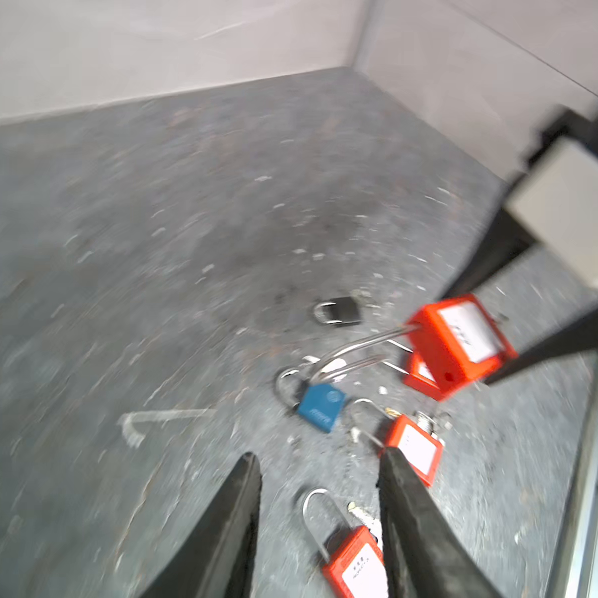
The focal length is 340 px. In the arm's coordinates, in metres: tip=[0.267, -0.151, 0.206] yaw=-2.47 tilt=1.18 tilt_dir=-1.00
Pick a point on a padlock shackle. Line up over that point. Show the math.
Padlock shackle: at (319, 491)
Going straight down, the gripper lands at: (252, 545)
Offset right in the image: about 0.049 m
Offset up in the image: about 0.033 m
Image right, in the arm's axes = (cos(yaw), sin(yaw)) = (cos(-2.47), sin(-2.47)) = (-0.783, -0.622)
Image up, in the arm's axes = (-sin(yaw), cos(yaw)) = (0.622, -0.783)
Move = offset right * image right + offset up * image up = 0.049 * (-0.783, -0.622) + 0.033 * (0.622, -0.783) = (-0.018, -0.056) m
Target = tip + move = (0.267, -0.151) + (-0.018, -0.056) = (0.249, -0.207) m
Distance to move = sqrt((-0.018)^2 + (-0.056)^2) = 0.059 m
Lined up already (within 0.02 m)? 0.059 >= 0.02, so no
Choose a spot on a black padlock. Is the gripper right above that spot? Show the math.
Black padlock: at (336, 312)
Going straight down, the gripper lands at: (252, 545)
Offset right in the image: about 0.066 m
Offset up in the image: about 0.192 m
Image right, in the arm's axes = (cos(yaw), sin(yaw)) = (cos(-2.47), sin(-2.47)) = (-0.783, -0.622)
Image up, in the arm's axes = (-sin(yaw), cos(yaw)) = (0.622, -0.783)
Move = offset right * image right + offset up * image up = 0.066 * (-0.783, -0.622) + 0.192 * (0.622, -0.783) = (0.068, -0.191) m
Target = tip + move = (0.267, -0.151) + (0.068, -0.191) = (0.335, -0.342) m
Distance to move = sqrt(0.068^2 + (-0.191)^2) = 0.203 m
Lined up (within 0.02 m)? 0.203 >= 0.02, so no
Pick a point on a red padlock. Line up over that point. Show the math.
Red padlock: at (459, 341)
Going straight down, the gripper lands at: (252, 545)
Offset right in the image: about 0.074 m
Offset up in the image: about 0.061 m
Image right, in the arm's axes = (cos(yaw), sin(yaw)) = (cos(-2.47), sin(-2.47)) = (-0.783, -0.622)
Image up, in the arm's axes = (-sin(yaw), cos(yaw)) = (0.622, -0.783)
Move = offset right * image right + offset up * image up = 0.074 * (-0.783, -0.622) + 0.061 * (0.622, -0.783) = (-0.020, -0.094) m
Target = tip + move = (0.267, -0.151) + (-0.020, -0.094) = (0.247, -0.245) m
Distance to move = sqrt((-0.020)^2 + (-0.094)^2) = 0.096 m
Lined up already (within 0.02 m)? 0.096 >= 0.02, so no
